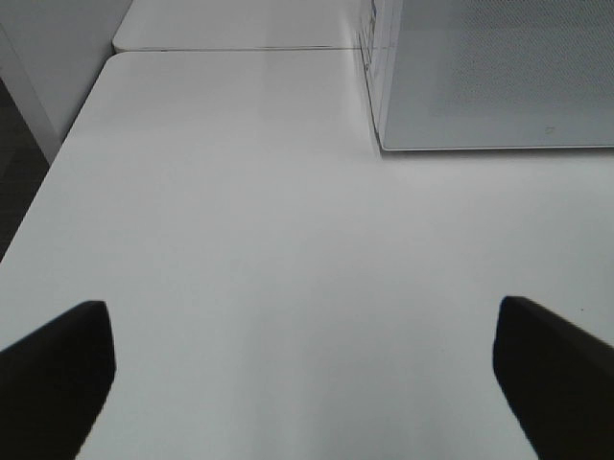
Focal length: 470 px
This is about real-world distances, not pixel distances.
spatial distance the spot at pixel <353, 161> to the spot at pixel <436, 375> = 239 millimetres
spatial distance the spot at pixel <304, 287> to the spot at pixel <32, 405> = 317 millimetres
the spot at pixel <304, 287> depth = 398 millimetres
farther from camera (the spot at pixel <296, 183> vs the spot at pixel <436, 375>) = the spot at pixel <296, 183>
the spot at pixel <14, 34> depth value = 476 millimetres
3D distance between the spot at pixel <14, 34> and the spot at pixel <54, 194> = 163 millimetres
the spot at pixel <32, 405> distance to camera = 87 millimetres
